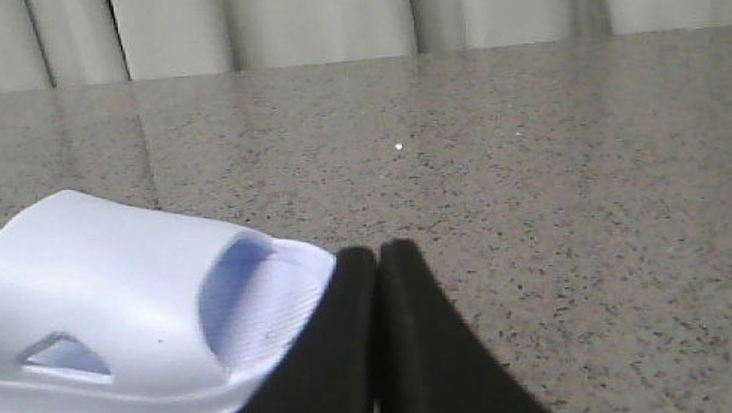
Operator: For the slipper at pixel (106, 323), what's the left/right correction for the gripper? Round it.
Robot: left 9cm
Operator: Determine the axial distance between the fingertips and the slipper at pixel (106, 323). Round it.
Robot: 10cm
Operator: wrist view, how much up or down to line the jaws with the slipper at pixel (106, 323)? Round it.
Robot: down 8cm
